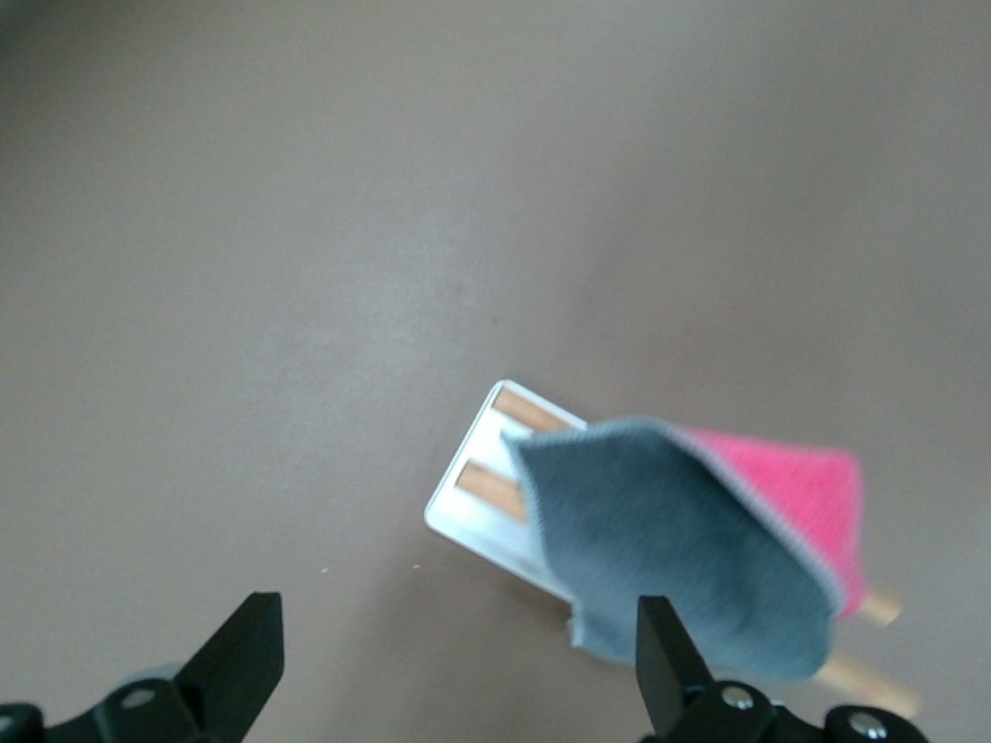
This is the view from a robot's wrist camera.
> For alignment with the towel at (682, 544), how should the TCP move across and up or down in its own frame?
10.1 cm right, 3.3 cm down
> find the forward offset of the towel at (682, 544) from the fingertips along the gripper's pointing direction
13.5 cm
